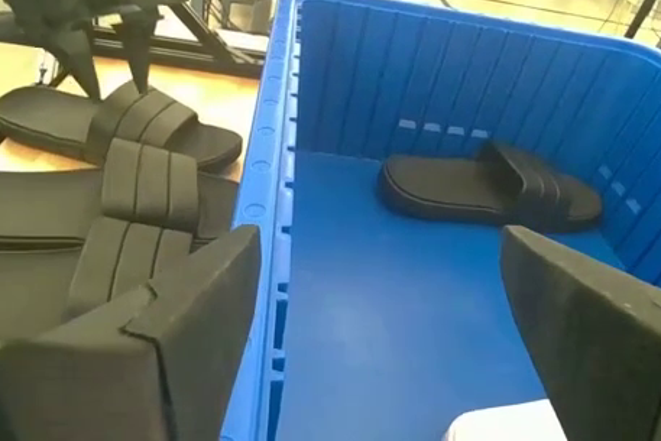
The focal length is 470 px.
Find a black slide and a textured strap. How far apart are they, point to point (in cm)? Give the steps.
Black slide: pixel (501, 188), depth ≈ 53.2 cm
Textured strap: pixel (148, 117), depth ≈ 49.3 cm
Gap across the image ≈ 39.4 cm
Depth gap = 53.2 − 49.3 = 3.9 cm
Straight-line distance = √(gap across the image² + depth gap²) = √(39.4² + 3.9²) = 39.6 cm
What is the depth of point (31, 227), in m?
0.386
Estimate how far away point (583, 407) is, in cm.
7.8
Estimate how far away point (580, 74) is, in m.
0.542
